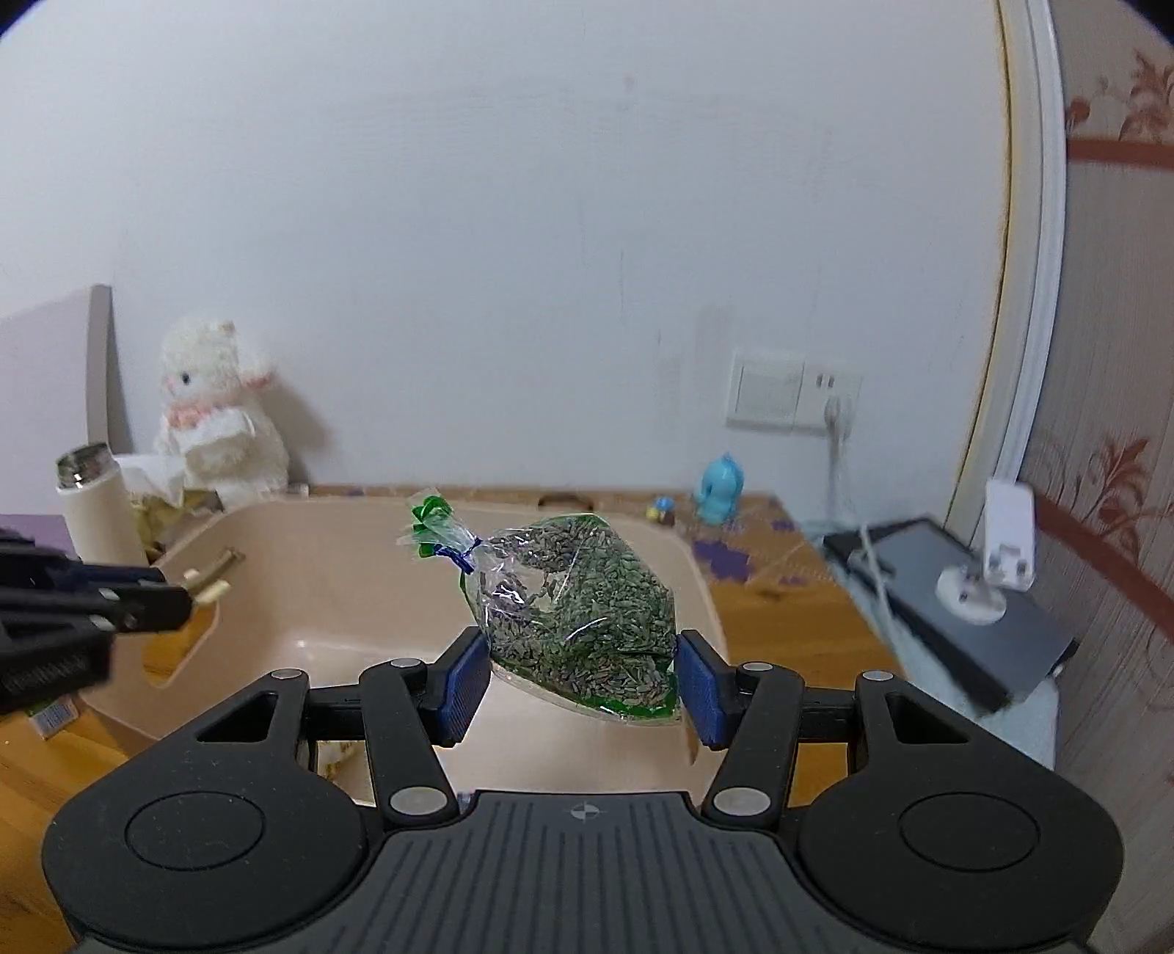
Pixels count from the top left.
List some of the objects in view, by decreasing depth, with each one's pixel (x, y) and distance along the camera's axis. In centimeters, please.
white wall socket: [777, 390]; 61.4 cm
blue toy figurine: [718, 492]; 57.6 cm
white plush toy: [213, 418]; 45.6 cm
beige plastic bin: [326, 588]; 35.4 cm

